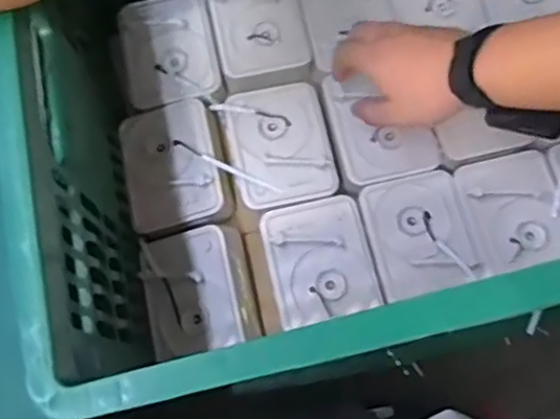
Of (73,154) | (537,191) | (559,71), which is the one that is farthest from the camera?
(537,191)

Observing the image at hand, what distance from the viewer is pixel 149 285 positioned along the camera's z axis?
2.087 feet

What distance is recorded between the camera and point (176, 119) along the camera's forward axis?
65.7 centimetres

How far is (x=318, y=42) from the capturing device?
679mm

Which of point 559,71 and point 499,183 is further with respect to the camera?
point 499,183

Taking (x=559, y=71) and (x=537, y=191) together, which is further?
(x=537, y=191)

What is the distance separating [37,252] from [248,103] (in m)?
0.333

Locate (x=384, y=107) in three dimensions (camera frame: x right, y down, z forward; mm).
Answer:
(94, -94, 577)

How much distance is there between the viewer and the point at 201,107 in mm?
659

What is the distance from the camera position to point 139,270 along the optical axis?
63.6 cm

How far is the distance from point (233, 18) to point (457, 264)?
1.127 feet

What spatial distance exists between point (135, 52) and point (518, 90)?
39.4 centimetres

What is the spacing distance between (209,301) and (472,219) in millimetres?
263

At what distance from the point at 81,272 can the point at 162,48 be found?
0.981 ft

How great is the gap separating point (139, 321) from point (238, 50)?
29.4 cm

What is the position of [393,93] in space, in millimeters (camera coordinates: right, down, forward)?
(100, -105, 567)

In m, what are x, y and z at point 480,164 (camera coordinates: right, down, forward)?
(0.201, -0.047, 0.648)

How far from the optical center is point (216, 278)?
61.3cm

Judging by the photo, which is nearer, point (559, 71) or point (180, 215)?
point (559, 71)

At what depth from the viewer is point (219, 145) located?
0.682 metres

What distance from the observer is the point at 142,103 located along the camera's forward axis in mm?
667

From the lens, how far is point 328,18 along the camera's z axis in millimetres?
679

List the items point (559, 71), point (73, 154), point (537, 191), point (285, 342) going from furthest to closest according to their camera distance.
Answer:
point (537, 191), point (73, 154), point (559, 71), point (285, 342)
